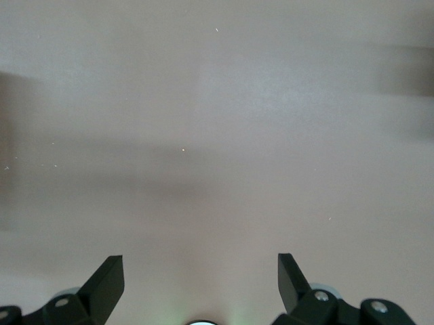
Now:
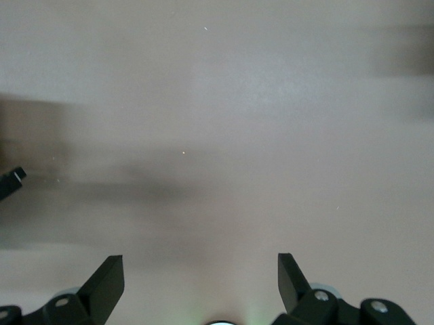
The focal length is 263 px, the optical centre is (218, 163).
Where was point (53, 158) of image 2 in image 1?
[53, 143]
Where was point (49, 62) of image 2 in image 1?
[58, 48]
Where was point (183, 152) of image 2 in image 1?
[183, 149]
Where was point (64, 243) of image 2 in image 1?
[54, 229]
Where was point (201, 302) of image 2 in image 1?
[186, 300]
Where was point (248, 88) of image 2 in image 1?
[253, 92]
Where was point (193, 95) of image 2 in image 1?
[198, 94]
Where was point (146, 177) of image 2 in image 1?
[144, 170]
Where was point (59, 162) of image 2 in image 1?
[58, 148]
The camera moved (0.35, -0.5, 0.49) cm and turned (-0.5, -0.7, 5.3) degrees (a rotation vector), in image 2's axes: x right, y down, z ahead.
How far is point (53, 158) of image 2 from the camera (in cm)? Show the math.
Same point in image 1: (53, 143)
Lens distortion: small
Without the rotation = (53, 143) rotated by (0.5, 0.7, -5.3) degrees = (56, 156)
Parallax in x = 56 − 53 = 3 px, too small to triangulate
Estimated depth ≈ 62.0 cm
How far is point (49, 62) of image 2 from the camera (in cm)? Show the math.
Same point in image 1: (58, 48)
Lens distortion: small
Without the rotation = (58, 48) rotated by (0.5, 0.7, -5.3) degrees = (52, 61)
Parallax in x = 52 − 49 = 3 px, too small to triangulate
Estimated depth ≈ 57.6 cm
